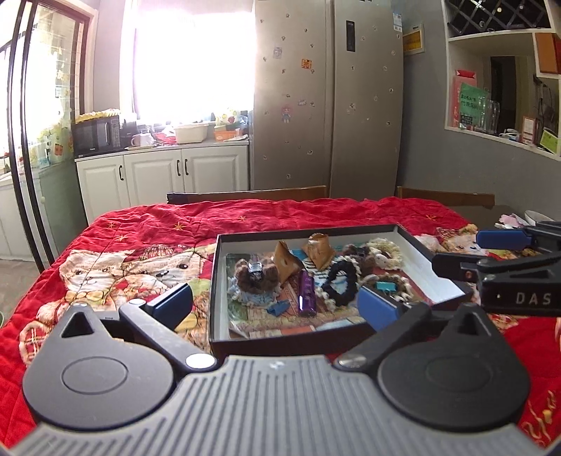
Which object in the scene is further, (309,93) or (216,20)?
(216,20)

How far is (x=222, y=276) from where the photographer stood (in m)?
0.36

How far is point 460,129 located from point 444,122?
13.3 centimetres

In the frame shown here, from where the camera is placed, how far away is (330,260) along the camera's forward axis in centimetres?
38.6

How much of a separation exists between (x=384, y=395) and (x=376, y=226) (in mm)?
427

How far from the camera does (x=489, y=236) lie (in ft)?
0.52

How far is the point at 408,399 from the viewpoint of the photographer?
0.04 m

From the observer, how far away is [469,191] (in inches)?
40.33

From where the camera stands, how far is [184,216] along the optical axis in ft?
1.79

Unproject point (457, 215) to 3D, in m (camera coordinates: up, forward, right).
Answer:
(0.021, 0.576, 0.477)

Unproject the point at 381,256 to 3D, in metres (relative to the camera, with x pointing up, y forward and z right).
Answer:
(-0.050, 0.371, 0.157)

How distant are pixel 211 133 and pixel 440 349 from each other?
1912 mm

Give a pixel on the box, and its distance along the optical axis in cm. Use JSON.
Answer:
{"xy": [425, 273], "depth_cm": 35.1}

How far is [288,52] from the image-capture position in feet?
3.86

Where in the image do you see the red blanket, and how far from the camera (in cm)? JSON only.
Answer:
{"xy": [158, 225], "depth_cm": 50.7}

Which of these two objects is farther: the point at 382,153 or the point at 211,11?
the point at 211,11

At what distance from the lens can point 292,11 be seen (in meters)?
1.07

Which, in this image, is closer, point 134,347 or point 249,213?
point 134,347

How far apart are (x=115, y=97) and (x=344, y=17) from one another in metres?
1.86
